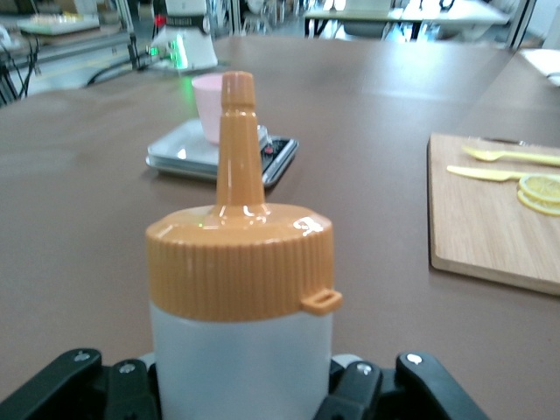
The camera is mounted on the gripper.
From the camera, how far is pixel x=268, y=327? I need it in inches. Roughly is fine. 3 in
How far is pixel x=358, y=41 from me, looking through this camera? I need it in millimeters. 1420 mm
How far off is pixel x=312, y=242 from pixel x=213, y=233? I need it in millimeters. 22 mm
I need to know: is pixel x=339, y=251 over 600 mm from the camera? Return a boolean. false
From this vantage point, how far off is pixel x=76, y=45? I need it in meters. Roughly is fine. 1.55 m
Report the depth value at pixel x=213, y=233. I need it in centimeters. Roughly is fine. 7 cm
